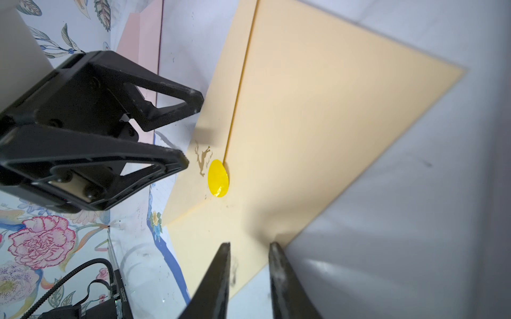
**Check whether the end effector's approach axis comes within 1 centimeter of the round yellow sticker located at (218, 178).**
no

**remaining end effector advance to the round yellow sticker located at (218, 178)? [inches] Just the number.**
1.8

